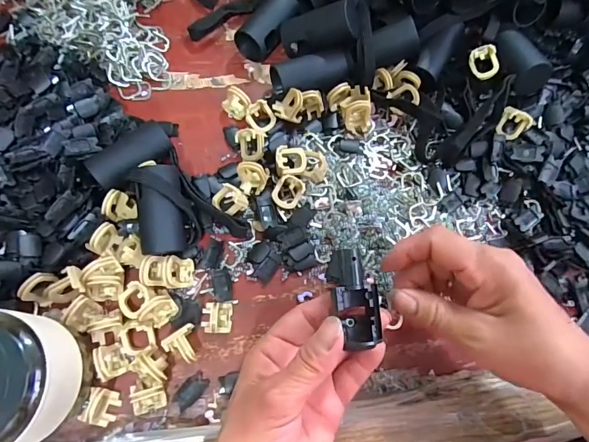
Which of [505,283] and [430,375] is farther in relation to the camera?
[430,375]

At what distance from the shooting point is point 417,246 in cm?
22.9

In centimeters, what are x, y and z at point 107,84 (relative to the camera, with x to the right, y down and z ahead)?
(-15.6, -11.4, 33.2)

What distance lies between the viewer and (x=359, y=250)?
0.30m

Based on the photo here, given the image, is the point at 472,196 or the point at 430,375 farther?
the point at 472,196

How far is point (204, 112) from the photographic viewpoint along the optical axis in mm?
337

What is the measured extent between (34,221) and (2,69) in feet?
0.45

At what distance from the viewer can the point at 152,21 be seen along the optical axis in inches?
14.30

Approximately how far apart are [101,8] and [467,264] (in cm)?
35.2

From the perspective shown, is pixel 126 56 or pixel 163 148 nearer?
pixel 163 148

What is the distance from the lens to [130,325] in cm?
26.5

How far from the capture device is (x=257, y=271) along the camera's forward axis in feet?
0.98

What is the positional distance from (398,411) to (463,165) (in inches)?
7.71

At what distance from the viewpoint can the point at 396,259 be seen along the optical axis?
236 mm

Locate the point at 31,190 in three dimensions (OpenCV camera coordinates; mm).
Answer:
(-186, -22, 281)

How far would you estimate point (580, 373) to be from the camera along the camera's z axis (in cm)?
19.7

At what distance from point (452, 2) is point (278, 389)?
315 millimetres

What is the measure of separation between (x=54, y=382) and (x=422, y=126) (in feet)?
1.02

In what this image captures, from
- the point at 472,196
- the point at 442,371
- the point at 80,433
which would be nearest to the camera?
the point at 80,433

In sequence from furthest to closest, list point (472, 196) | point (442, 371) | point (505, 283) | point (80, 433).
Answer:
point (472, 196) > point (442, 371) > point (80, 433) > point (505, 283)

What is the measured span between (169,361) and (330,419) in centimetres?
12.0

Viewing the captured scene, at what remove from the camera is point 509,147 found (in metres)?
0.33

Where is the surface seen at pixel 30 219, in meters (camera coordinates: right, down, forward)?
(-0.182, -0.001, 0.273)
